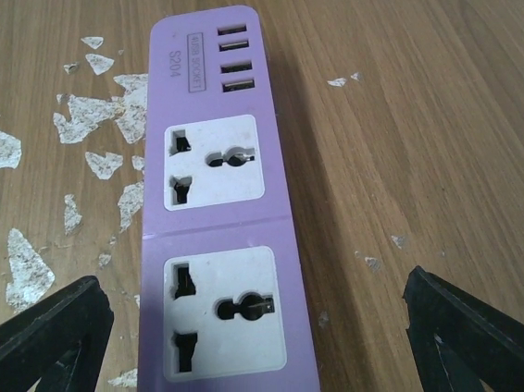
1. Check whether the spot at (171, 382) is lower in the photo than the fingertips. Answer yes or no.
Yes.
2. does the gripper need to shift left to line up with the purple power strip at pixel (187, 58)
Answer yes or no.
Yes.
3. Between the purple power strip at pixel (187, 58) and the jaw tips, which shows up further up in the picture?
The purple power strip at pixel (187, 58).
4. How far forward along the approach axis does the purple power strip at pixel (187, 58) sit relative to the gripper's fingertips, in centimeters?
8.3
